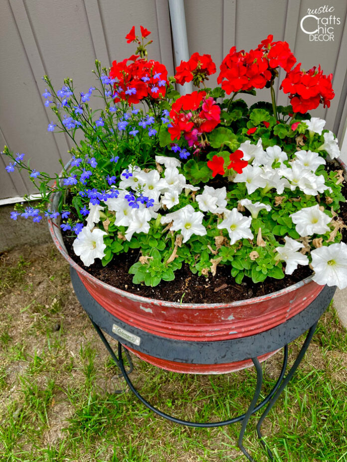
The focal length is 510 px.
* **the red geranium bloom located at x=307, y=88 width (real):** 110 mm
* **distance from the red geranium bloom located at x=307, y=88 to the plant stand leg located at x=111, y=351:** 777 mm
* **the red geranium bloom located at x=307, y=88 depth value:** 1044 mm
* **less depth (the plant stand leg located at x=111, y=351 vs the red painted bucket):** The red painted bucket
